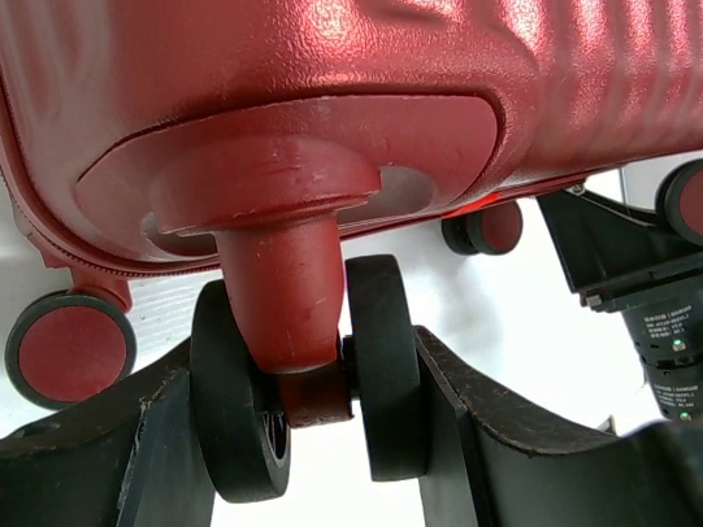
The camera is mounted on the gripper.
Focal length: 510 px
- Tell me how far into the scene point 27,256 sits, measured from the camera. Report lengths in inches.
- 10.1 inches.
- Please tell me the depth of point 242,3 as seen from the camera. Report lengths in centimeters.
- 6.7 centimeters.
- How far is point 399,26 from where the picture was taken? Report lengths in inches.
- 3.0 inches.
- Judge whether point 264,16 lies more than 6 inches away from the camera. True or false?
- False.
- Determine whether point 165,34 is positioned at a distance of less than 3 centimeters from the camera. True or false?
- False.
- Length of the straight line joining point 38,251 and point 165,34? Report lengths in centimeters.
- 23.9 centimeters.
